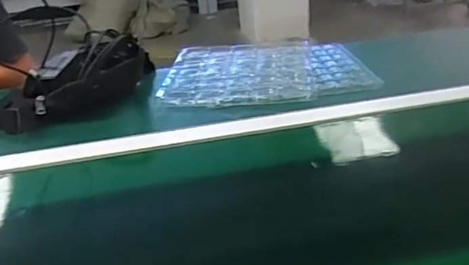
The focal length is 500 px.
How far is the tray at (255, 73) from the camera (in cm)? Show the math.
Endpoints: (156, 93), (383, 81)
Physical size ≈ 43.8 cm
Size in the image = √((383 − 156)² + (93 − 81)²) = 227 px
Depth = focal length × physical size / size in the image = 500 × 43.8 / 227 = 96.5 cm
